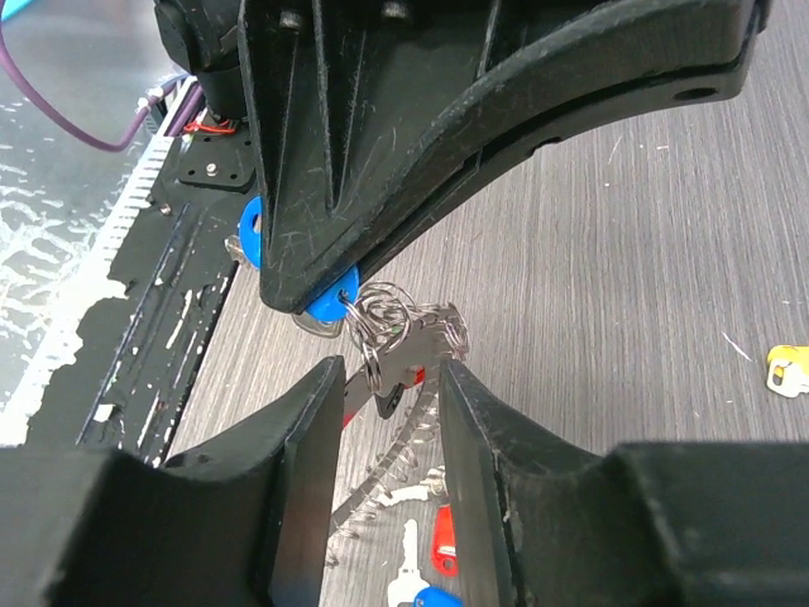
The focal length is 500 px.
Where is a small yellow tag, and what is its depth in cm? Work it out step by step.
Location: (786, 372)
Edge pixels: (787, 345), (787, 397)
Apparent size = 397 - 345 = 52 px
Real size ≈ 3.6 cm
Depth = focal length × real size / apparent size = 500 × 3.6 / 52 = 34.6 cm
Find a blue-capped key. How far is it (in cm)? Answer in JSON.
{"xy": [331, 301], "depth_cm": 13.5}
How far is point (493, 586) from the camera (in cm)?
7.6
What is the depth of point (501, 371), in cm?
34.7
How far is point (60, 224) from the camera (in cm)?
43.0
